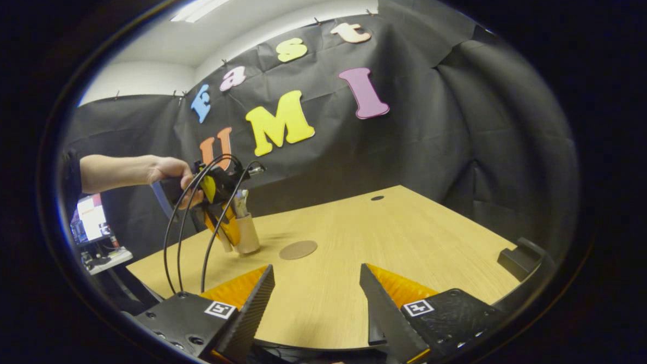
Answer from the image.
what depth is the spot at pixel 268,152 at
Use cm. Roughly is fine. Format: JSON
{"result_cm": 87}
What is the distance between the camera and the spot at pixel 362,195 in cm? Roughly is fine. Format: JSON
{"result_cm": 76}
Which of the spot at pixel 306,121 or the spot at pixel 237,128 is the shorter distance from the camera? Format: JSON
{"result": "spot at pixel 306,121"}
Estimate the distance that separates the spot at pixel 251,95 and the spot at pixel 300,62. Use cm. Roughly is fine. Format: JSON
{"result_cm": 38}
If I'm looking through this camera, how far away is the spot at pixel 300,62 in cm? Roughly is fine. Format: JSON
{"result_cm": 81}
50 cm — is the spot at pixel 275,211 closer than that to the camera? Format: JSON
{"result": false}
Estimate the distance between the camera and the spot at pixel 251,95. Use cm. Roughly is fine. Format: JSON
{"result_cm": 90}
